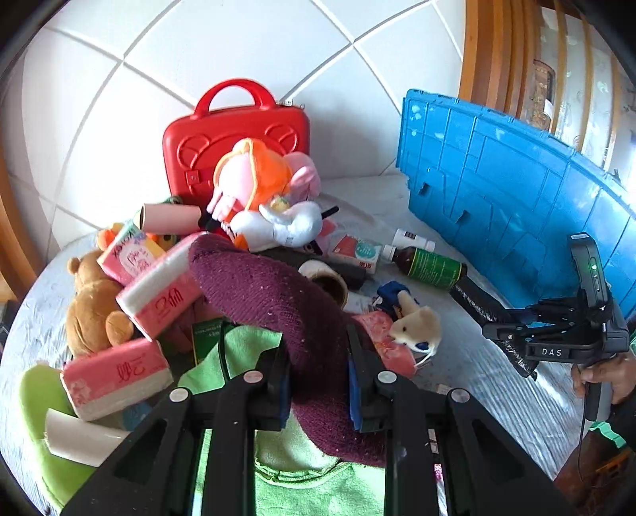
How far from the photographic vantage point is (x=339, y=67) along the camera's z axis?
0.497 meters

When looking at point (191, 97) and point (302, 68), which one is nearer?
point (191, 97)

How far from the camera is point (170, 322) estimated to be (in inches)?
7.75

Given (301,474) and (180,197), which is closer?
(301,474)

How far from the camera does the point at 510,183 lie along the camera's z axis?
0.881ft

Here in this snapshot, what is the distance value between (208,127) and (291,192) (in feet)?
0.675

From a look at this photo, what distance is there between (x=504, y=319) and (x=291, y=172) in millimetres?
356

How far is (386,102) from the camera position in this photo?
615 mm

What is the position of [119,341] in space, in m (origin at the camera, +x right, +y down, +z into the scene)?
(-0.208, 0.077, 0.186)

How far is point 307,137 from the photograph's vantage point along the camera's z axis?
43.3 centimetres

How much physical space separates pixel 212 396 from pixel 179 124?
456 millimetres

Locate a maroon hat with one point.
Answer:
[286,302]

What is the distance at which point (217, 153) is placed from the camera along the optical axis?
1.251 feet

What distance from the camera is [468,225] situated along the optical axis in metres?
0.387

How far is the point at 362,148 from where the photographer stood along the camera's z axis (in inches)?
27.61

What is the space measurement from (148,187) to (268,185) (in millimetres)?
438

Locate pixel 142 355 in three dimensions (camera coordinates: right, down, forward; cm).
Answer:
(-16.3, 8.2, 17.5)

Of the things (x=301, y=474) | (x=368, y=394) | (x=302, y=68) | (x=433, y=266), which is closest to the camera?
(x=368, y=394)
